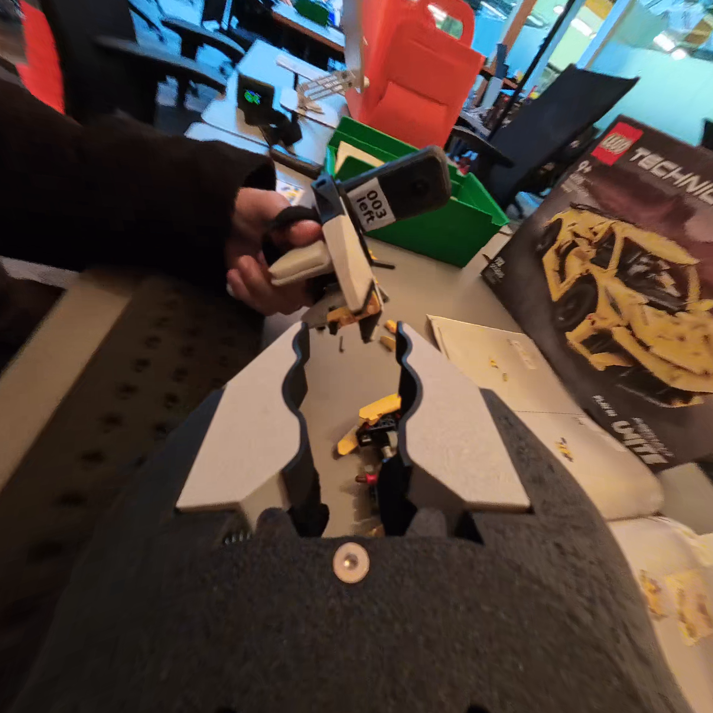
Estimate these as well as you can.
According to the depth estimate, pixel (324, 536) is 19.9 centimetres from the camera.
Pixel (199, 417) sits 8.3 centimetres from the camera.
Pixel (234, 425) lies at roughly 8.0 centimetres from the camera.
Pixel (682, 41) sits 323.7 centimetres from the camera.
